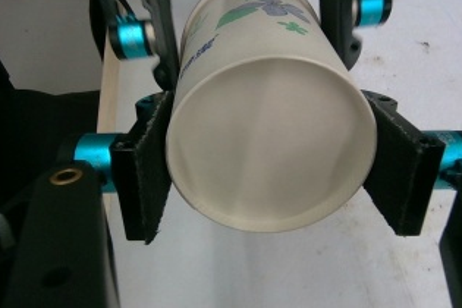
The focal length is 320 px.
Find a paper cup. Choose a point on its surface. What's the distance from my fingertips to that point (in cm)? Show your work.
Where the fingertips would meet: pixel (262, 150), depth: about 11.2 cm
Paper cup: pixel (270, 137), depth: about 8.2 cm
Ahead = object depth - fingertip depth = 8.2 - 11.2 = -3.0 cm
Right of the fingertips: about 0.0 cm
Down from the fingertips: about -0.5 cm
Distance = sqrt(ahead^2 + right^2 + down^2) = sqrt((-3.0)^2 + 0.0^2 + (-0.5)^2) = 3.0 cm
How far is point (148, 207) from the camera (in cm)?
8.1
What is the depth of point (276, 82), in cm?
7.8
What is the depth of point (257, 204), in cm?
9.1
